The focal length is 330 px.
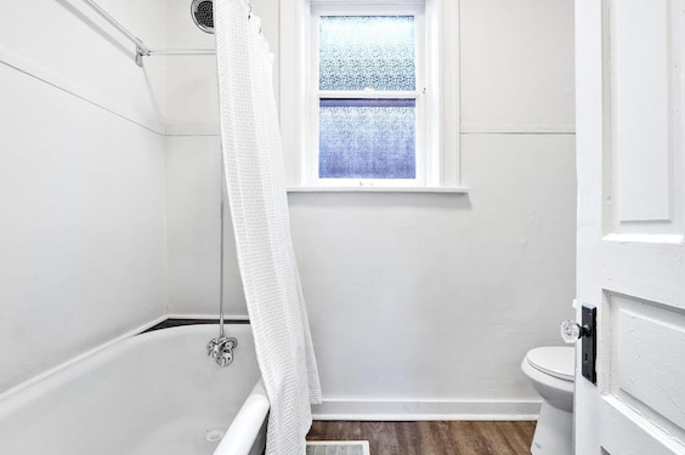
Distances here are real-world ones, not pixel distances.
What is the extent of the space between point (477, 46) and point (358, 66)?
644mm

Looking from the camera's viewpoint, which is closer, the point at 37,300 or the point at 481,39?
the point at 37,300

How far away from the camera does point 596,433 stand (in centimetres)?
60

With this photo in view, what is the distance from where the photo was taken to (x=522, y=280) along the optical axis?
1698mm

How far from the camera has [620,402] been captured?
1.83ft

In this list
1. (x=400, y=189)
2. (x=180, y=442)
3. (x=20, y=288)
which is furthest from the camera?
(x=400, y=189)

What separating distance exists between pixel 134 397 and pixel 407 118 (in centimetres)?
186

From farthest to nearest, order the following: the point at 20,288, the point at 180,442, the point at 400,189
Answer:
the point at 400,189 → the point at 180,442 → the point at 20,288

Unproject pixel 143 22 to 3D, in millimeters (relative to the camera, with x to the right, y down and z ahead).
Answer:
(-957, -992, 1651)

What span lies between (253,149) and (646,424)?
44.8 inches

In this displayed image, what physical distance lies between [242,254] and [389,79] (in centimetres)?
141

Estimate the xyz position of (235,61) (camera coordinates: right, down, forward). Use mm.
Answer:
(-354, -551, 1121)

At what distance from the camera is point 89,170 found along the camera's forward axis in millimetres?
1291

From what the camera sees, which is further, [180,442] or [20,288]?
[180,442]

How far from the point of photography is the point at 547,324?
1.69 metres

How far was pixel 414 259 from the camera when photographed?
1.71 m

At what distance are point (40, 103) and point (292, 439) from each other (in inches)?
53.3

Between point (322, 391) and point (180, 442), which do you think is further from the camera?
point (322, 391)

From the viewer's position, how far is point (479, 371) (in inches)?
66.7

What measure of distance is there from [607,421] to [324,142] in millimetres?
1684

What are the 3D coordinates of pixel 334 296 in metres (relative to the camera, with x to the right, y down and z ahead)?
(-0.04, 0.36, 1.72)

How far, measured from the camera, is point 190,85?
180 centimetres

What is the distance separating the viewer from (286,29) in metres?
1.73
